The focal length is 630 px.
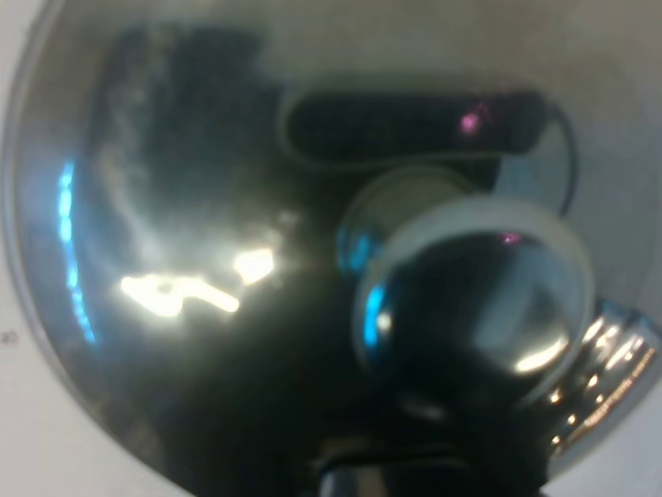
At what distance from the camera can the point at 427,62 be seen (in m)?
0.18

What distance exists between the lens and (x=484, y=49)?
0.17m

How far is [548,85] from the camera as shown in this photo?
0.592 ft

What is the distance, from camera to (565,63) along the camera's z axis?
0.18 metres
